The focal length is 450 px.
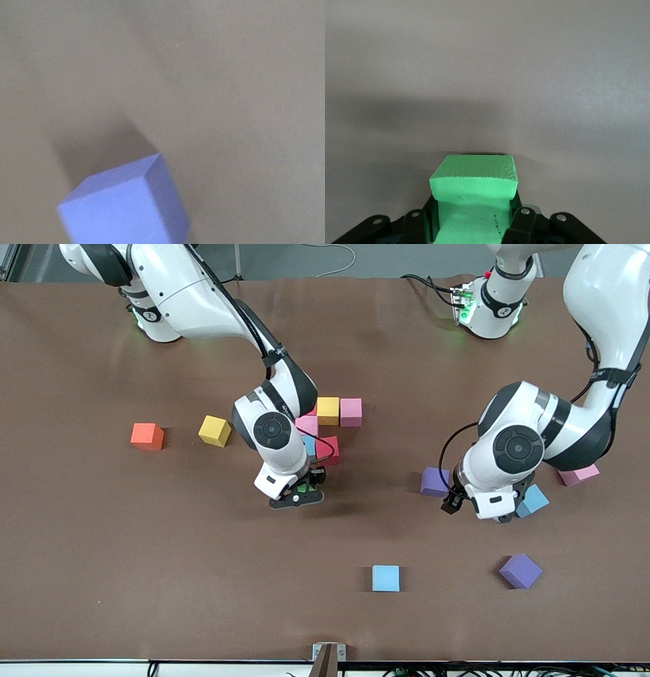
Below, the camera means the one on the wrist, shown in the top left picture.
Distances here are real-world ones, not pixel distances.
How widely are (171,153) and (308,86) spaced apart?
0.346ft

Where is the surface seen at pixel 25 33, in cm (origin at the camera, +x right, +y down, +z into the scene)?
(-10.0, -6.4, 32.4)

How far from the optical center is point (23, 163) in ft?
1.125

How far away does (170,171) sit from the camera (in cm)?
32.6

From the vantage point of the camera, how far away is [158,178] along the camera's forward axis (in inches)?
11.66

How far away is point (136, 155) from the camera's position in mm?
328

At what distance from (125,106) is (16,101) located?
0.084m

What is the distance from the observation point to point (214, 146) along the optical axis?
1.040 feet

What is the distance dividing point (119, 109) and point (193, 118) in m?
0.054

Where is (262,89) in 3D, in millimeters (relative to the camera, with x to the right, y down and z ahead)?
(69, -22, 304)

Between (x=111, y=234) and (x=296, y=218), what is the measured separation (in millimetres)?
134

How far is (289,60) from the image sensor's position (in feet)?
0.978

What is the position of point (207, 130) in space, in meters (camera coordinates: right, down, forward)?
(0.032, 0.006, 0.316)

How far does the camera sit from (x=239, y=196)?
1.052 feet

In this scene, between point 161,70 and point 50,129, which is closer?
point 161,70

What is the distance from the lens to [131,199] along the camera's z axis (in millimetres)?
271

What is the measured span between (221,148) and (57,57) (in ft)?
0.444

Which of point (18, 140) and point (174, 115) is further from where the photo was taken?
point (18, 140)

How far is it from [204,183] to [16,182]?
0.479 ft

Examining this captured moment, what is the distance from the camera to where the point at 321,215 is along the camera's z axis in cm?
31.4

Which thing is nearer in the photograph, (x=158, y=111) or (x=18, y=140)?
(x=158, y=111)
